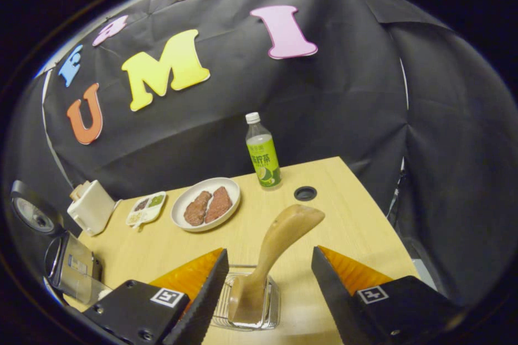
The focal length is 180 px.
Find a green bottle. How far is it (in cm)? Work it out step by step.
Position in the image: (263, 153)
Edge pixels: (249, 154), (274, 146)
Size in the image = √((274 − 249)² + (154 − 146)²) = 26 px
True size ≈ 6.1 cm
Depth = focal length × true size / size in the image = 180 × 6.1 / 26 = 42.2 cm
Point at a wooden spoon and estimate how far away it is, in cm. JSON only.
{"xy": [283, 233], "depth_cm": 11.9}
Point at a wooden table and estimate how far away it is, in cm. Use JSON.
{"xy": [349, 222], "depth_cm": 29.5}
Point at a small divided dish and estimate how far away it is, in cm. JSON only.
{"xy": [145, 209], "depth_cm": 50.3}
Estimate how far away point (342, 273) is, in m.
0.092
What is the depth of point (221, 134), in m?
0.602
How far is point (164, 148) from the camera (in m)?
0.611
